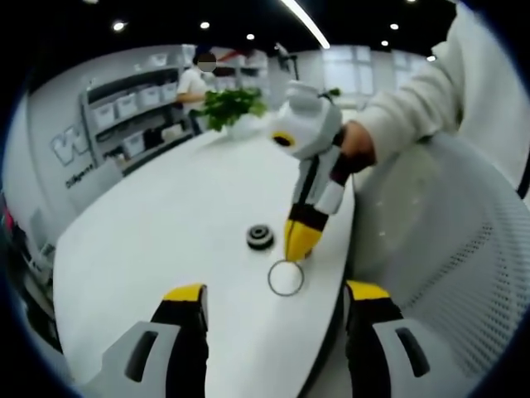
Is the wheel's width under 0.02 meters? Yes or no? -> no
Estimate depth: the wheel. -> Roughly 0.257 meters from the viewpoint.
